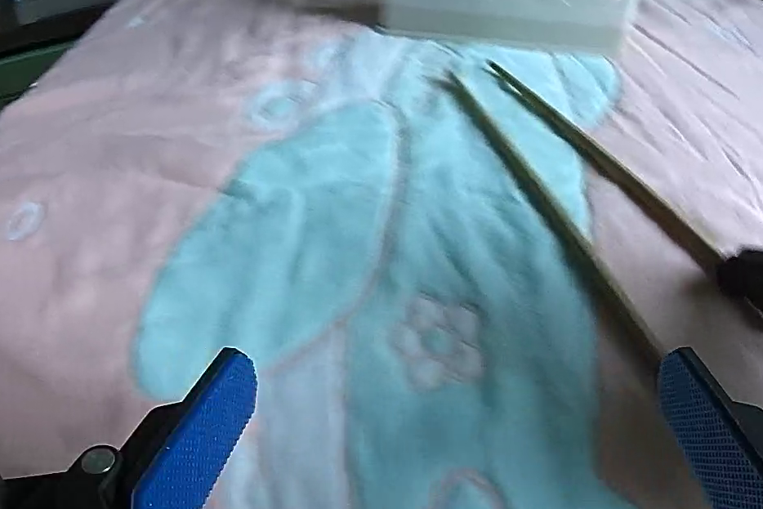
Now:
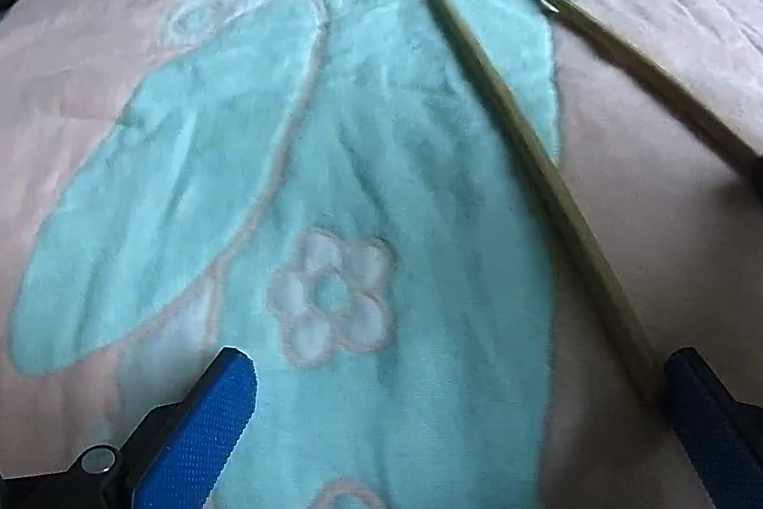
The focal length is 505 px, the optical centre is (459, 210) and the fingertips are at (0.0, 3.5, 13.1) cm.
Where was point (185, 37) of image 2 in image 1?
[273, 123]
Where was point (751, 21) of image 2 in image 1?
[730, 142]
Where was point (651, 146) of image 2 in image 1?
[655, 246]
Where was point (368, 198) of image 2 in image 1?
[458, 273]
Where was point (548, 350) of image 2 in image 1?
[597, 380]
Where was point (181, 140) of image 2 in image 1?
[294, 216]
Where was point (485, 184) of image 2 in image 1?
[544, 266]
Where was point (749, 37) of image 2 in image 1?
[728, 156]
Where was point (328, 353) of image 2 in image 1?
[440, 382]
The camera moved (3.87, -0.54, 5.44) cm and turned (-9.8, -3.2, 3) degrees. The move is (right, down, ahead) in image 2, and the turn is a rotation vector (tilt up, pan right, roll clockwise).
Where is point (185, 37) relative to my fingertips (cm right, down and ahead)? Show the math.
Same point in image 1: (273, 123)
Lens distortion: too large to triangulate
Estimated depth ≈ 20.5 cm
Right of the camera ≈ -13.1 cm
Down from the camera ≈ -8.2 cm
From the fingertips = (right, down, depth) − fingertips = (-13.1, -8.2, 20.5) − (0.0, 3.5, 13.1) = (-13.1, -11.7, 7.4) cm
Is that point where the fingertips would close? no
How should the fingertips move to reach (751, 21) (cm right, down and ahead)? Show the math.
Same point in image 1: (730, 142)
Lens distortion: too large to triangulate
Estimated depth ≈ 20.5 cm
Right of the camera ≈ 14.3 cm
Down from the camera ≈ -9.2 cm
From the fingertips = (right, down, depth) − fingertips = (14.3, -9.2, 20.5) − (0.0, 3.5, 13.1) = (14.3, -12.7, 7.4) cm
Is that point where the fingertips would close? no
